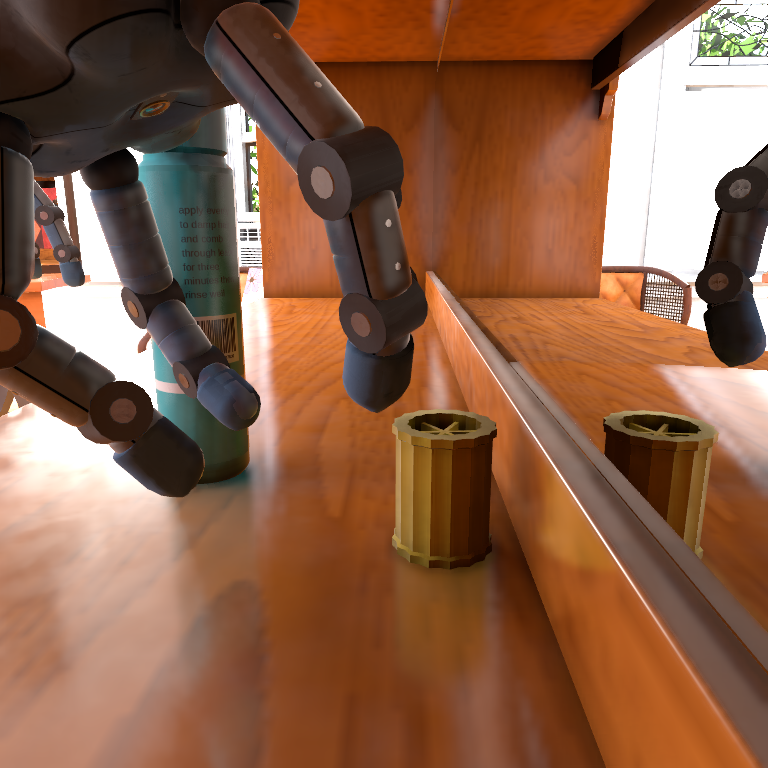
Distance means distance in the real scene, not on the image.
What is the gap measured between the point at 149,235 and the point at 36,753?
199mm

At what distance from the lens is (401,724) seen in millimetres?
192

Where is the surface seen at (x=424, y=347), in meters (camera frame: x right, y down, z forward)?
(0.055, -0.049, 0.832)

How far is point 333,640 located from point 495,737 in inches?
2.76

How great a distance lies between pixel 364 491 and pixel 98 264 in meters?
4.00

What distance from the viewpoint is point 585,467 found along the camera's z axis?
23.3 centimetres

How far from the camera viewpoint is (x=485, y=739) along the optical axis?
0.19 meters

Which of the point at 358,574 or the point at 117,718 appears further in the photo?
the point at 358,574

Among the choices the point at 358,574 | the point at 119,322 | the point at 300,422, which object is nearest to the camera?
the point at 358,574

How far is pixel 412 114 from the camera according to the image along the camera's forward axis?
1.39 m

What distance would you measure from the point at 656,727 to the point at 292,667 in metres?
0.12

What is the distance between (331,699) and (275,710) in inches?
0.72

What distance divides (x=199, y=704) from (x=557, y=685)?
119 mm

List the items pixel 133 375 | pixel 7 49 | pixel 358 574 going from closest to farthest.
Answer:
1. pixel 7 49
2. pixel 358 574
3. pixel 133 375

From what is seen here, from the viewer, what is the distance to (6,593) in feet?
0.86

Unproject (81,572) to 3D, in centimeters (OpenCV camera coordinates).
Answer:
(-13.7, 8.5, 27.9)

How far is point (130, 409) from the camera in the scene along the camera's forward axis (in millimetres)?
196

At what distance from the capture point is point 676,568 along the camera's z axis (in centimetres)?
16.2

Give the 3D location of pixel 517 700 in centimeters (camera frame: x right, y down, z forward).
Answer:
(4.4, 10.4, 20.2)

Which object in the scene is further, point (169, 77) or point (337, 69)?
point (337, 69)

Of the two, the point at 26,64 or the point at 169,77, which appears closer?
the point at 26,64

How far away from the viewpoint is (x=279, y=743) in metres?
0.18

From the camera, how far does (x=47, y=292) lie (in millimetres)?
3865
